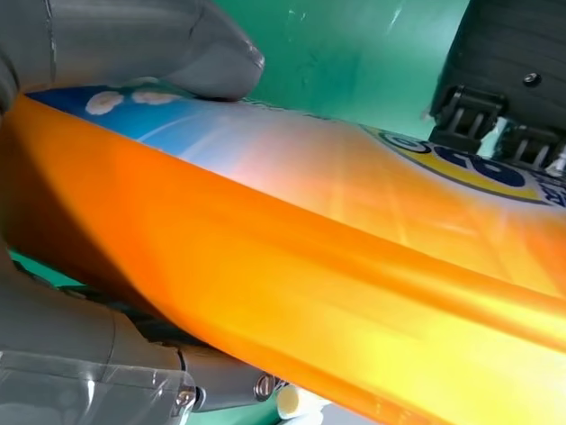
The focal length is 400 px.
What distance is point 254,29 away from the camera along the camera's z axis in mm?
220

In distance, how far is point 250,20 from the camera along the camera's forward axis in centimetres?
21.6

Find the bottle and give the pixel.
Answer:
(296, 267)

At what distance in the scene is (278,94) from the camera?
0.852ft

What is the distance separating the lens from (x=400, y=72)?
0.35m

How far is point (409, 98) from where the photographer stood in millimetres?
379

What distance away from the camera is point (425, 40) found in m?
0.35
